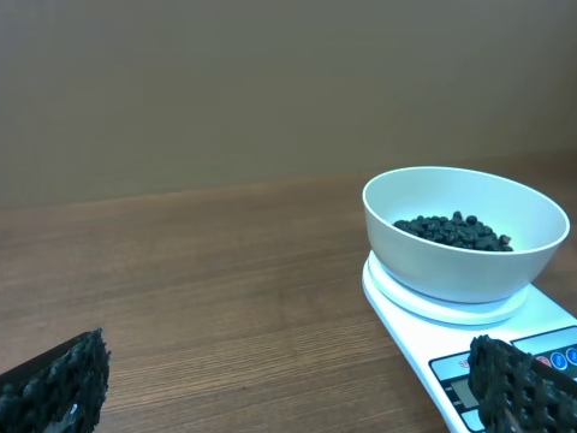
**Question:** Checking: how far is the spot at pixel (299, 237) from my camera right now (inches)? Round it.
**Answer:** About 19 in.

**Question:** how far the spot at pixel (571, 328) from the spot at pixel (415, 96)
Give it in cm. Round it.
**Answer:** approx 43 cm

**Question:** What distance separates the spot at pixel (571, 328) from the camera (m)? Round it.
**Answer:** Maybe 0.31 m.

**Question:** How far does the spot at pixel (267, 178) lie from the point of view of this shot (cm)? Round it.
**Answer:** Depth: 64 cm.

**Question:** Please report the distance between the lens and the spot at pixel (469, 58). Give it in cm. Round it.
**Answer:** Around 62 cm.

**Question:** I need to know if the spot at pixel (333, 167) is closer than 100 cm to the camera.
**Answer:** Yes

